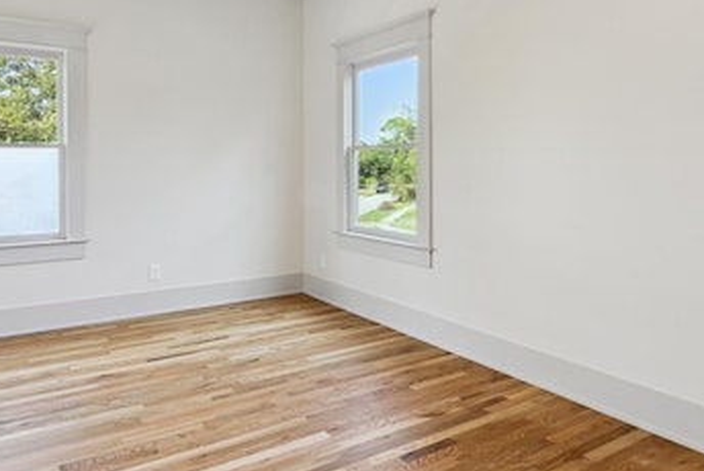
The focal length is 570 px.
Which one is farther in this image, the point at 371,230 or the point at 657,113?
the point at 371,230

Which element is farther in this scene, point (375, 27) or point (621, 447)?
point (375, 27)

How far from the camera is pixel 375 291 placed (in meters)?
4.50

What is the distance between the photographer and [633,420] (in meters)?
2.86

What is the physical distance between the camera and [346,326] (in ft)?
14.3

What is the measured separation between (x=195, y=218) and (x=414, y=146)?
76.8 inches

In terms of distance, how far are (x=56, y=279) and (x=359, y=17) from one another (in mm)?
3058

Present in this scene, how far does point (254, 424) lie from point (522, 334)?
158 centimetres

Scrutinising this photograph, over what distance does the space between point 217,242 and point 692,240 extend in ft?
11.5

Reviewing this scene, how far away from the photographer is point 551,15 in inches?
119

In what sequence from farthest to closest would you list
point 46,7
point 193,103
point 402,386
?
point 193,103 > point 46,7 > point 402,386

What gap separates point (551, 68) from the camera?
305 cm

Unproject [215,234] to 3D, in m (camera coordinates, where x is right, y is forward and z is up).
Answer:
(-1.17, 4.86, 0.02)

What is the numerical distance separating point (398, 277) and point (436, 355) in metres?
0.70

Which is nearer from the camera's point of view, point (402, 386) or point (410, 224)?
point (402, 386)

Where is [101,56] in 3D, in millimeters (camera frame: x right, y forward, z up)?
(-1915, 4134, 1369)

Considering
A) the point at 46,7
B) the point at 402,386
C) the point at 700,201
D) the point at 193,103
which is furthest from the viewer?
the point at 193,103

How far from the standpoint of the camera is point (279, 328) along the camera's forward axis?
426 cm

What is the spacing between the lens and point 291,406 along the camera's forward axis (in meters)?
2.98

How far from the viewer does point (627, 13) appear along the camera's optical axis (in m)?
2.68

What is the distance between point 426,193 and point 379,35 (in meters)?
1.28

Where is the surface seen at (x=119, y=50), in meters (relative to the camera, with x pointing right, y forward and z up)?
(-1.81, 4.21, 1.44)

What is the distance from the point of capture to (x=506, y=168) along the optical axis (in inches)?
133
